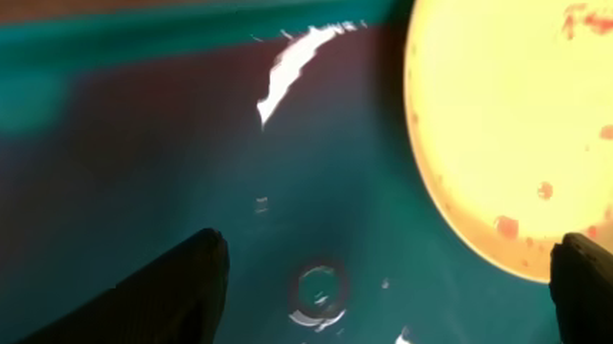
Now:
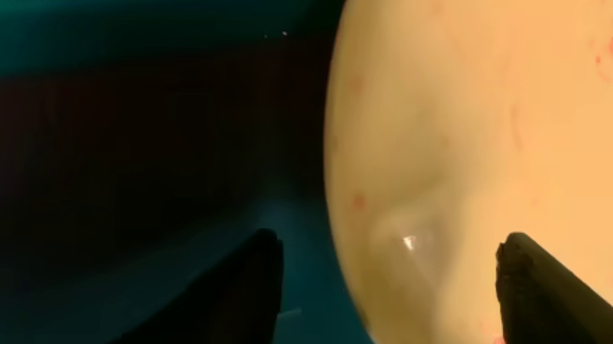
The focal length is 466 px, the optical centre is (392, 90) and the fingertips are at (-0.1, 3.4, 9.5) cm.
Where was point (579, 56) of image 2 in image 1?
[543, 38]
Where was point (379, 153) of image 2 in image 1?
[425, 89]
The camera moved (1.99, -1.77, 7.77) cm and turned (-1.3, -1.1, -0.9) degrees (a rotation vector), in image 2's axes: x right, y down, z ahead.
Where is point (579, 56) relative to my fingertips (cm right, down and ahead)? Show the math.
Match in image 1: (543, 38)
Lens distortion: small
Without the rotation = (543, 38) rotated by (1.3, 1.1, 0.9) degrees = (554, 29)
Shift in y = 29 − 56 = -27 px
Pixels from centre = 29 − 90 = -61 px
Depth = (focal length × move down − pixels from centre × move ahead) ÷ shift = (466 × (-1.77) − (-61) × 7.77) ÷ (-27) = (-824.82 − (-473.97)) ÷ (-27) = -350.85 ÷ (-27) = 13.0 cm
Right of the camera = (x − centre x) × depth ÷ focal length = (579 − 392) × 13.0 ÷ 466 = 5.2 cm
Down from the camera = (y − centre y) × depth ÷ focal length = (56 − 90) × 13.0 ÷ 466 = -0.9 cm
Offset = (right, down, depth) − fingertips = (5.2, -0.9, 13.0) − (-0.1, 3.4, 9.5) = (5.3, -4.3, 3.5) cm
Between the fingers? no
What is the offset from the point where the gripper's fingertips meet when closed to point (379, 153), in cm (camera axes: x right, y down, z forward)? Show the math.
Match in image 1: (425, 89)
Lens distortion: small
Without the rotation = (425, 89) rotated by (1.3, 1.1, 0.9) degrees = (434, 79)
Shift in y = 79 − 153 = -74 px
Pixels from centre = 79 − 90 = -11 px
Depth = (focal length × move down − pixels from centre × move ahead) ÷ shift = (466 × (-1.77) − (-11) × 7.77) ÷ (-74) = (-824.82 − (-85.47)) ÷ (-74) = -739.35 ÷ (-74) = 10.0 cm
Right of the camera = (x − centre x) × depth ÷ focal length = (379 − 392) × 10.0 ÷ 466 = -0.3 cm
Down from the camera = (y − centre y) × depth ÷ focal length = (153 − 90) × 10.0 ÷ 466 = 1.4 cm
Offset = (right, down, depth) − fingertips = (-0.3, 1.4, 10.0) − (-0.1, 3.4, 9.5) = (-0.2, -2.0, 0.5) cm
Between the fingers? maybe
